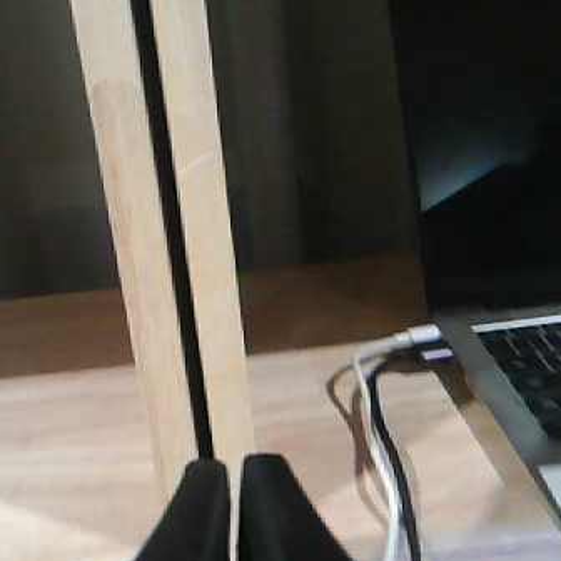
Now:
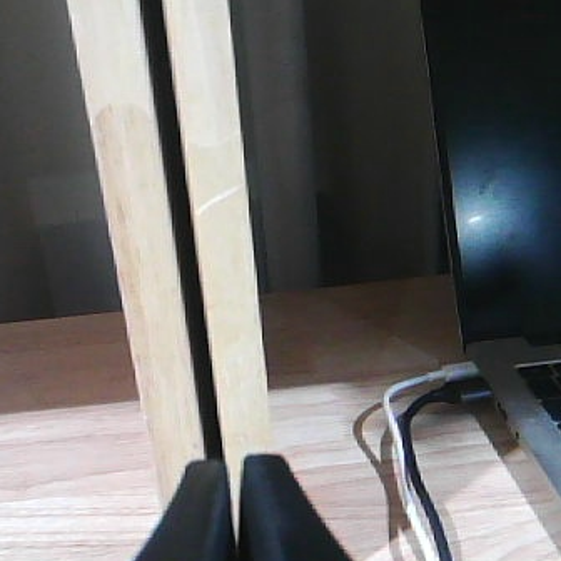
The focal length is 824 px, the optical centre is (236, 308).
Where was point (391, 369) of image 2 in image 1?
[361, 334]
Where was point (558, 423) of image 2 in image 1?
[509, 377]
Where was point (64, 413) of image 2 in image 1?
[61, 377]
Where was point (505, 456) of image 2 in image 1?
[460, 406]
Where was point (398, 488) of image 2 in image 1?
[365, 436]
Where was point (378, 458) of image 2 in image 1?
[348, 411]
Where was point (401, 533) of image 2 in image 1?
[366, 472]
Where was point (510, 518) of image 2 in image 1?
[463, 458]
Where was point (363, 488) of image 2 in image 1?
[333, 437]
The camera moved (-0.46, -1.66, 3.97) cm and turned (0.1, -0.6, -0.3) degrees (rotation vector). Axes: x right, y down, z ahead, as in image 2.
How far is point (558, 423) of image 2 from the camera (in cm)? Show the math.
Match in image 1: (509, 377)
Lens distortion: small
With the camera's turn undone = (509, 377) rotated by (-0.1, 0.6, 0.3) degrees = (518, 380)
Shift in y = 380 - 423 = -43 px
Pixels from centre = 380 - 308 = 72 px
Depth = (focal length × move down - pixels from centre × move ahead) / shift = (824 × (-1.66) - 72 × 3.97) / (-43) = (-1367.84 - 285.84) / (-43) = -1653.68 / (-43) = 38.5 cm
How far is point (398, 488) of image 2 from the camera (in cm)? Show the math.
Match in image 1: (365, 436)
Lens distortion: small
With the camera's turn undone = (365, 436) rotated by (-0.1, 0.6, 0.3) degrees = (373, 438)
Shift in y = 438 - 488 = -50 px
Pixels from centre = 438 - 308 = 130 px
Depth = (focal length × move down - pixels from centre × move ahead) / shift = (824 × (-1.66) - 130 × 3.97) / (-50) = (-1367.84 - 516.1) / (-50) = -1883.94 / (-50) = 37.7 cm
